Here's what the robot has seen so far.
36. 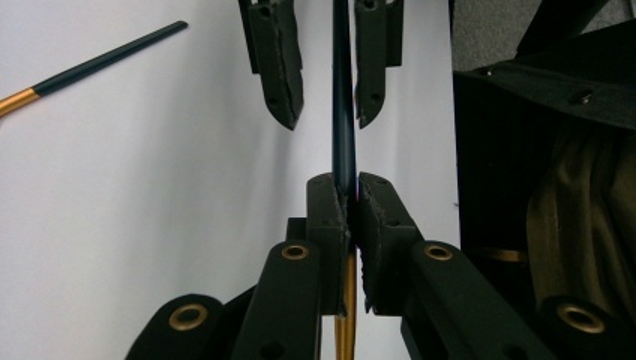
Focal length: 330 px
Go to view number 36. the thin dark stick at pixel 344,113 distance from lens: 4 inches
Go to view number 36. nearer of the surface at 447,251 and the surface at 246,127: the surface at 447,251
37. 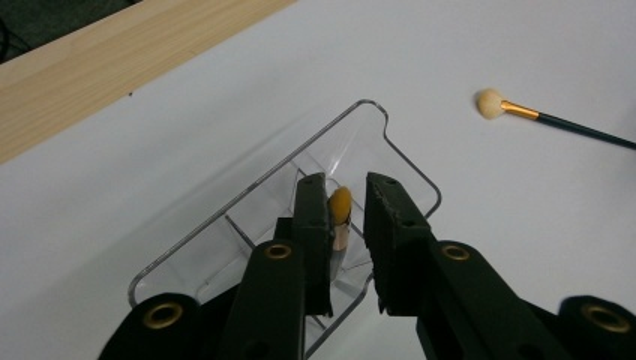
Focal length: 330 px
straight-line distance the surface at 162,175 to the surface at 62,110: 4 inches
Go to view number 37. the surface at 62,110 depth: 10 inches
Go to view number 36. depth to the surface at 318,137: 8 inches
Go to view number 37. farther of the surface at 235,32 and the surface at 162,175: the surface at 235,32
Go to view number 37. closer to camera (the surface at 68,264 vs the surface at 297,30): the surface at 68,264
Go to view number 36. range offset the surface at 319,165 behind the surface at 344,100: 4 inches
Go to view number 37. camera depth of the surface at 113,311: 8 inches
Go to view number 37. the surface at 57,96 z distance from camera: 10 inches
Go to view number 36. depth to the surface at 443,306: 2 inches
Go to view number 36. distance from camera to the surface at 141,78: 9 inches
